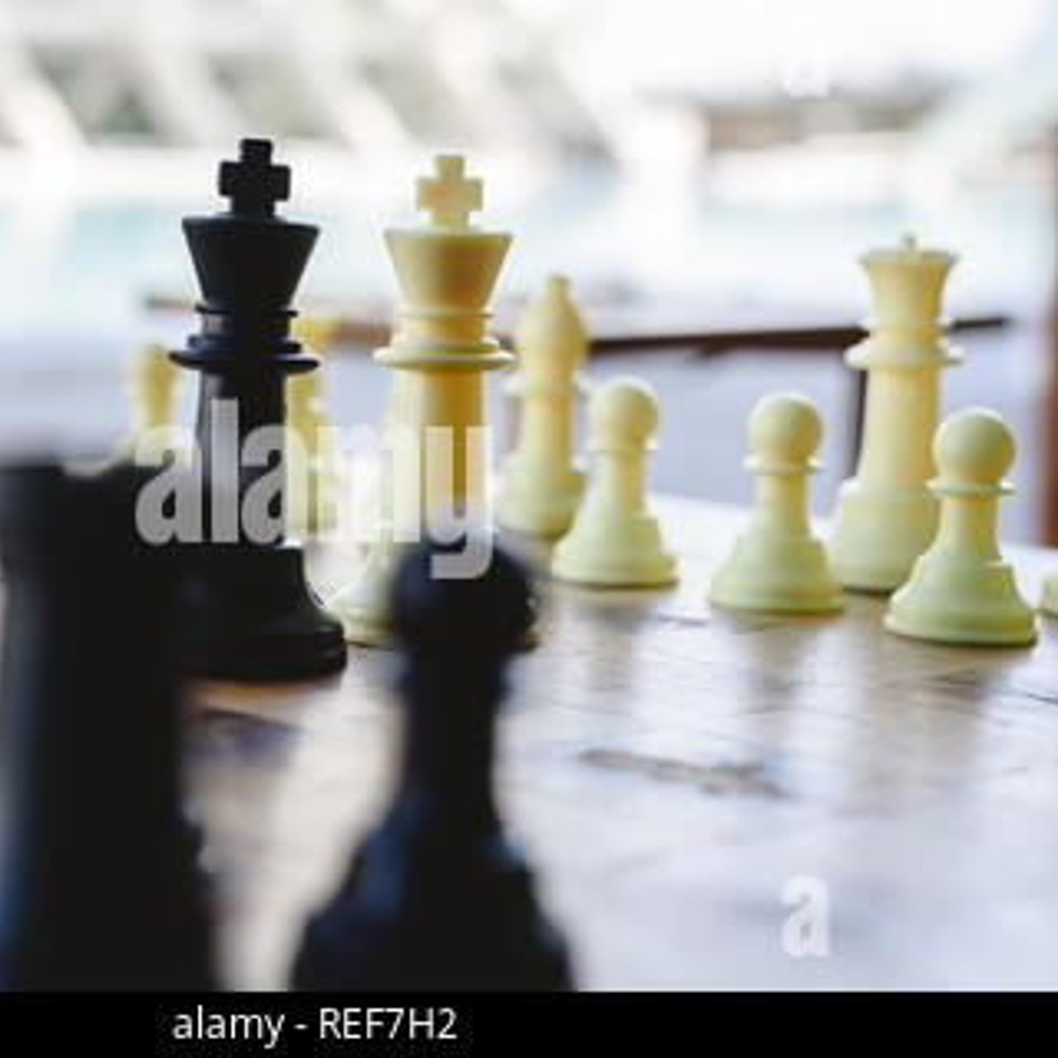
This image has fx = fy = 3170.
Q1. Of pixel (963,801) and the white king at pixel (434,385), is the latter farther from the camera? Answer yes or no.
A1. yes

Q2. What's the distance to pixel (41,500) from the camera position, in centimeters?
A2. Roughly 40.3 cm.

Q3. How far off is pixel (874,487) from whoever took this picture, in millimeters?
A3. Looks like 690 mm.

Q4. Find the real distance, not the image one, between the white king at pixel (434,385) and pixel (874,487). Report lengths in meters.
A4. I get 0.126 m.

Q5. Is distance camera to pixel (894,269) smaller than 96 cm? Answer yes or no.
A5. yes

